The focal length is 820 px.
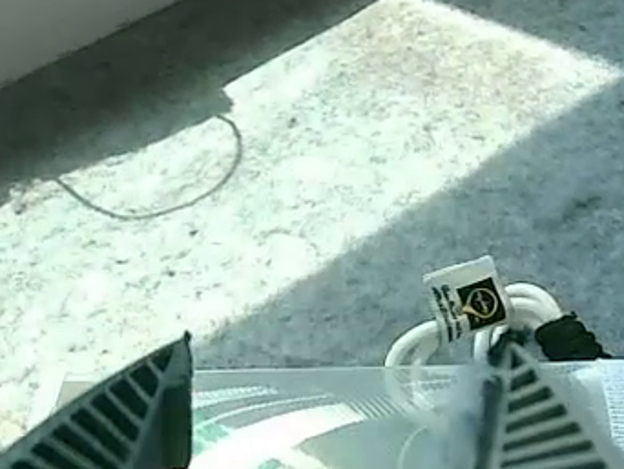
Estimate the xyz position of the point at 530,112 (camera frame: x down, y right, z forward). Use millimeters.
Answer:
(-63, 111, 439)

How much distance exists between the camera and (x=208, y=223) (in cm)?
40.8

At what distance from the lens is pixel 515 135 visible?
0.427 meters

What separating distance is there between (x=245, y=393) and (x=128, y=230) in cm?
13.1

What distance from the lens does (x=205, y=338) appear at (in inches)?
13.93

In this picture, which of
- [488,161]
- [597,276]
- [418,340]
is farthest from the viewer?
[488,161]

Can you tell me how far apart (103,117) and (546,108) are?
0.249m

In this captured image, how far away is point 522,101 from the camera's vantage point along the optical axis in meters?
0.446

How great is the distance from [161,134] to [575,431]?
0.390m

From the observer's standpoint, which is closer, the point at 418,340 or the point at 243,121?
the point at 418,340

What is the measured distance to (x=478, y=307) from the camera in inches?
12.30

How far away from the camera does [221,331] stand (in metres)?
0.356

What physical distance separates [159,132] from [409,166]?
5.79 inches

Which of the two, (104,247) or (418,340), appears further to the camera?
(104,247)

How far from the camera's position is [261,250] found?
1.275ft

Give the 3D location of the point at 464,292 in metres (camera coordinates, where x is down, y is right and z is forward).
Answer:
(0.022, 0.056, 0.313)

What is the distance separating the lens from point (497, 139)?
42.6 centimetres

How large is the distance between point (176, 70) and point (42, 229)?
0.485ft

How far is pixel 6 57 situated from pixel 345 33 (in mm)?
220

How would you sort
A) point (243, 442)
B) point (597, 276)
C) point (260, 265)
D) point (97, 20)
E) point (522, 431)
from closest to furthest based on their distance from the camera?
point (522, 431), point (243, 442), point (597, 276), point (260, 265), point (97, 20)

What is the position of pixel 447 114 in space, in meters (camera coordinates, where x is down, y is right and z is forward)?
(-0.064, 0.071, 0.446)

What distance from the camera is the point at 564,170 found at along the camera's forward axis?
0.403 meters

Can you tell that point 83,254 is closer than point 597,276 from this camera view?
No
